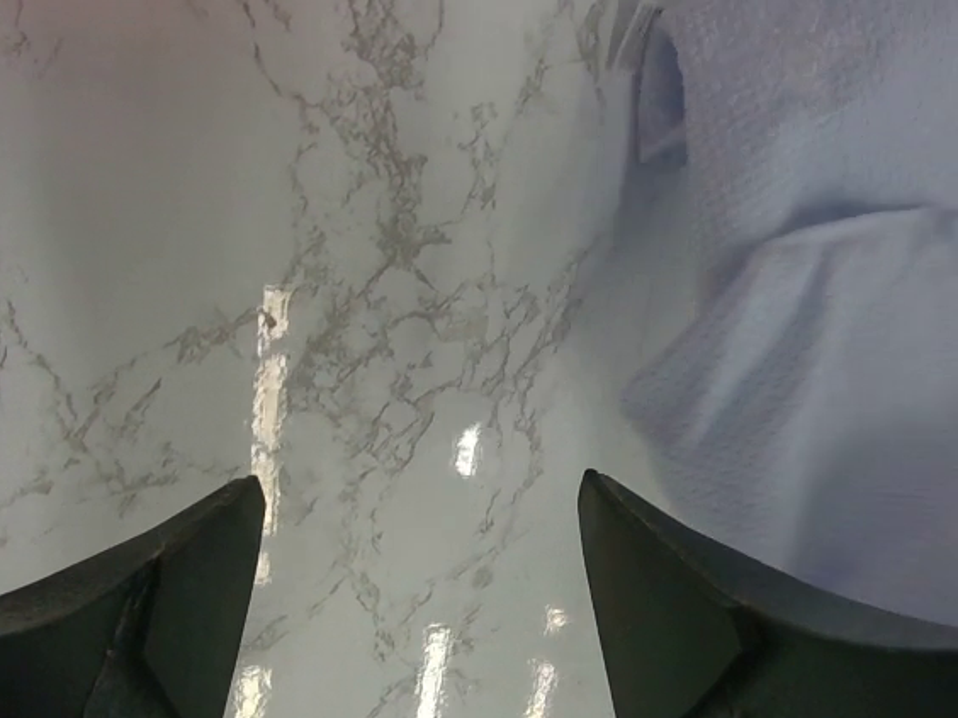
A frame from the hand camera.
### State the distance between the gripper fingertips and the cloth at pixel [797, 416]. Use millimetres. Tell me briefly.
About 173mm from the cloth at pixel [797, 416].

